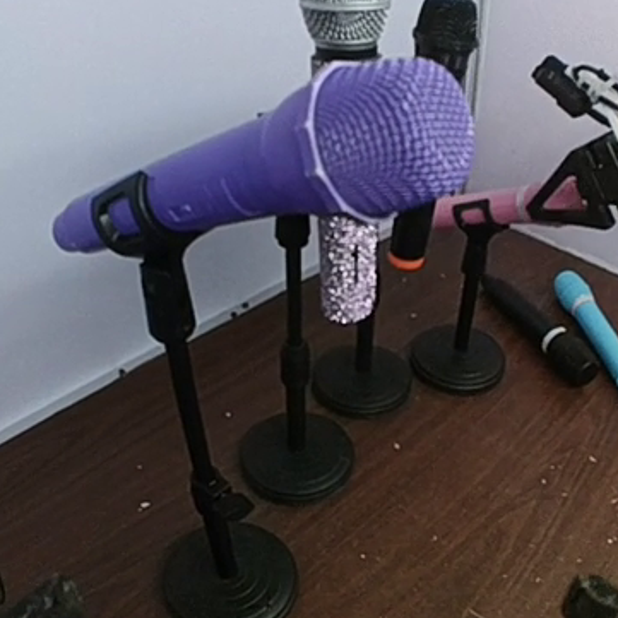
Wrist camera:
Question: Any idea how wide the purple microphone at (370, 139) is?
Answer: I'd put it at 3.7 centimeters.

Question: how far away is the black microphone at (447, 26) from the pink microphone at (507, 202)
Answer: Somewhere around 19.1 centimeters.

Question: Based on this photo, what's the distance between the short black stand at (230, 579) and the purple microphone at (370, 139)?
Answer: roughly 38.6 centimeters

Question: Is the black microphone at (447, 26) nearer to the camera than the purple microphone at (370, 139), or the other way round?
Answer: The purple microphone, it seems.

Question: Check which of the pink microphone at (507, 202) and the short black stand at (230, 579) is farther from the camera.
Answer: The pink microphone is more distant.

